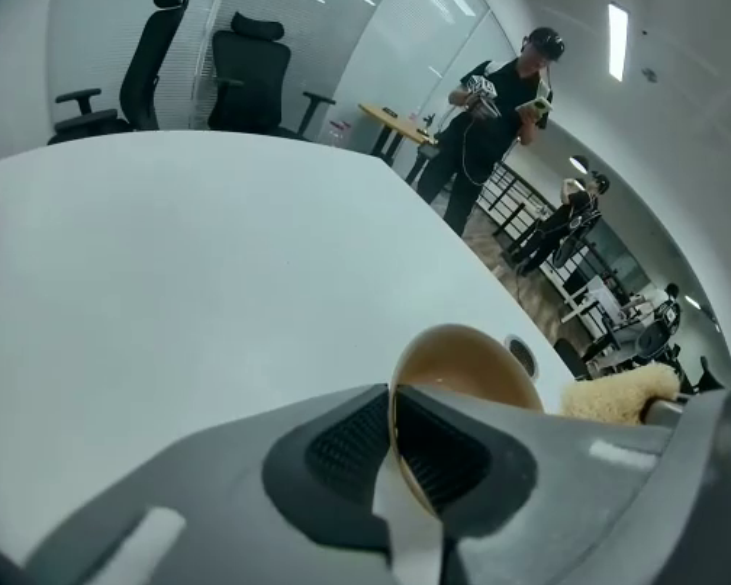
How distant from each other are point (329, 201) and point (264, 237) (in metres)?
0.112

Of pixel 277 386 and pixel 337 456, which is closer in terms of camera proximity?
pixel 337 456

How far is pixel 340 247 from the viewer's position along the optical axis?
218 millimetres

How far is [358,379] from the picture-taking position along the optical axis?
0.144m

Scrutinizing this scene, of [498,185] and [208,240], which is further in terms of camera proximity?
[498,185]

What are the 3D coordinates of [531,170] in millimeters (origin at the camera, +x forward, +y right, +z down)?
(2855, 2859, -2109)

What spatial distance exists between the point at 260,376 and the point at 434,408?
0.097 meters

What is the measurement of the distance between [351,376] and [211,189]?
0.739 feet

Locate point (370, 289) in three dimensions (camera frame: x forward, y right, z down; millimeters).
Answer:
(200, 5, -3)

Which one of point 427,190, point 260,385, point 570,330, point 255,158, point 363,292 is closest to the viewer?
point 260,385

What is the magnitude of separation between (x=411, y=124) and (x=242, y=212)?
211.9cm

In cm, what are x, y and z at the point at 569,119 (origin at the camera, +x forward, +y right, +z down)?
(194.0, 308.1, -263.9)

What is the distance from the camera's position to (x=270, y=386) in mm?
119

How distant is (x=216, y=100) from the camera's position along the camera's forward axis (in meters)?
0.692

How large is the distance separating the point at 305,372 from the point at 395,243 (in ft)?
0.613

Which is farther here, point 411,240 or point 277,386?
point 411,240

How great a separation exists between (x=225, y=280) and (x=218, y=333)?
4.1cm

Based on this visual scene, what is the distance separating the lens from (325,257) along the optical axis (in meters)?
0.201

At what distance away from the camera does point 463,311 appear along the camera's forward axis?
0.773 feet

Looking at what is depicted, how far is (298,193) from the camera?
246 millimetres

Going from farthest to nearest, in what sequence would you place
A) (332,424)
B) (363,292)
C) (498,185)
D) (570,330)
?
(498,185) → (570,330) → (363,292) → (332,424)

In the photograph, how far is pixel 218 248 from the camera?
158 mm

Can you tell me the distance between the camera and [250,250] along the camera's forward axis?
17.1 centimetres
